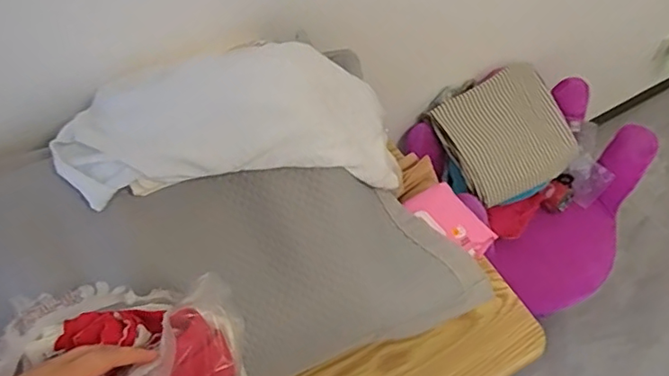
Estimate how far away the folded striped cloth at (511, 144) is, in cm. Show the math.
Edge pixels: (477, 84), (539, 190)
Real span ≈ 26.9 cm
Span in the image = √((539 - 477)² + (190 - 84)²) = 123 px
Focal length ≈ 570 px
Distance from the camera = focal length × real span / span in the image = 570 × 26.9 / 123 = 124.7 cm
